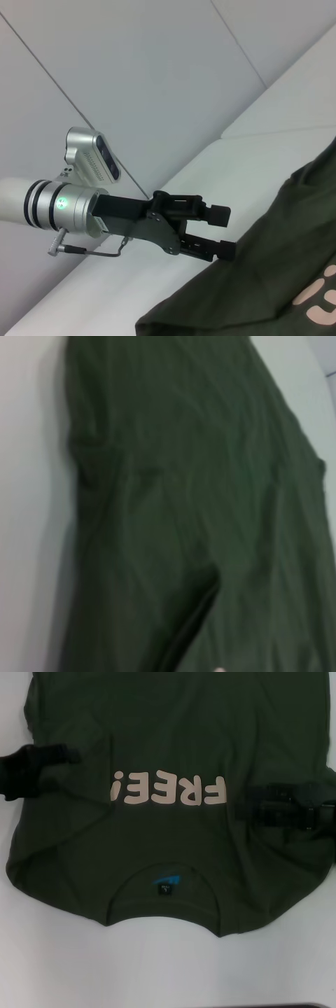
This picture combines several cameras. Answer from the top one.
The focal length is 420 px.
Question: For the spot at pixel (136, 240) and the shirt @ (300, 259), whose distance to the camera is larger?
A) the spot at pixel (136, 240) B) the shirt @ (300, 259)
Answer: A

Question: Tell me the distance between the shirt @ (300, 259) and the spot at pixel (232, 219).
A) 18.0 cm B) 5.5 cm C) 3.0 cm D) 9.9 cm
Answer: A

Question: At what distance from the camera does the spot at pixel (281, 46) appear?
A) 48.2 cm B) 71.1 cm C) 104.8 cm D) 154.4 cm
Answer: C

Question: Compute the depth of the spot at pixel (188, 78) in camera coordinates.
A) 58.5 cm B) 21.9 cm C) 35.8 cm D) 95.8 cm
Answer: D

